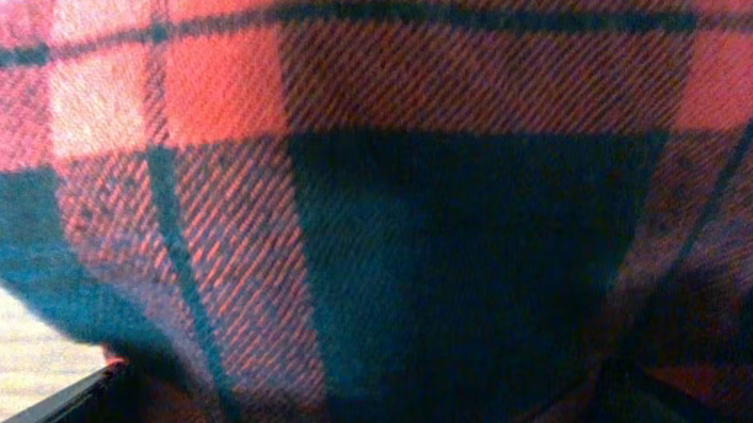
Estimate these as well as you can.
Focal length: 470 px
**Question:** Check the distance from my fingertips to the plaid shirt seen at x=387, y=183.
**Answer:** 51mm.

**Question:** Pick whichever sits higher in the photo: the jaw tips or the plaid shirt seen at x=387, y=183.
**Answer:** The plaid shirt seen at x=387, y=183.

